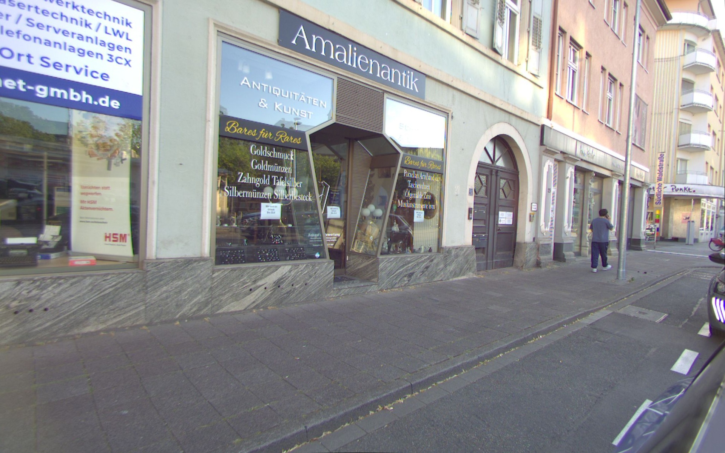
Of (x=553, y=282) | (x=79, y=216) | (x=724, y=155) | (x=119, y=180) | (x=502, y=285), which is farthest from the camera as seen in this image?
(x=724, y=155)

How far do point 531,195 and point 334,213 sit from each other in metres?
6.08

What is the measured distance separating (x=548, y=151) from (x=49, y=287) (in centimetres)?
1102

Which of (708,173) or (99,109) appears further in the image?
(708,173)

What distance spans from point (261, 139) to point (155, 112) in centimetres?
124

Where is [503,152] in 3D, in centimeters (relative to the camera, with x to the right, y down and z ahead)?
(371, -172, 957)

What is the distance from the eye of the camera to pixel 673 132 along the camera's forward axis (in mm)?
30359

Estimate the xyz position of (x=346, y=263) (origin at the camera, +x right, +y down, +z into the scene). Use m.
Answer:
(-0.22, 0.75, 7.08)

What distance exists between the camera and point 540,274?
906cm

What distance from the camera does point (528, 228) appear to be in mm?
10070

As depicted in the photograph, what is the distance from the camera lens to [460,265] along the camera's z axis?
7.87m

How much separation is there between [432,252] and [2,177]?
569 inches

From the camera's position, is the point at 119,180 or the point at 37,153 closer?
the point at 119,180

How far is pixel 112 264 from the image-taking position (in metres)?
3.92

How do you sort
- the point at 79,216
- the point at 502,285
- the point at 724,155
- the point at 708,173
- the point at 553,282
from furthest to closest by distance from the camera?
the point at 724,155 > the point at 708,173 > the point at 553,282 > the point at 502,285 > the point at 79,216

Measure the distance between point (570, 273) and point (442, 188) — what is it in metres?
4.60

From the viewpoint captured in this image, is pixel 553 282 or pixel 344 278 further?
pixel 553 282

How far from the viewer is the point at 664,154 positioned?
26.2 metres

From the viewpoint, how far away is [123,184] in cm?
411

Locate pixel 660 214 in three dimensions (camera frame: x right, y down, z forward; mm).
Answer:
(21285, -528, 26326)

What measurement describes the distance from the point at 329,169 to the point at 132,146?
795 centimetres

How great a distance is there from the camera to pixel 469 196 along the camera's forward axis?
8138 mm

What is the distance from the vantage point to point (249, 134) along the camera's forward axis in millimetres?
4787
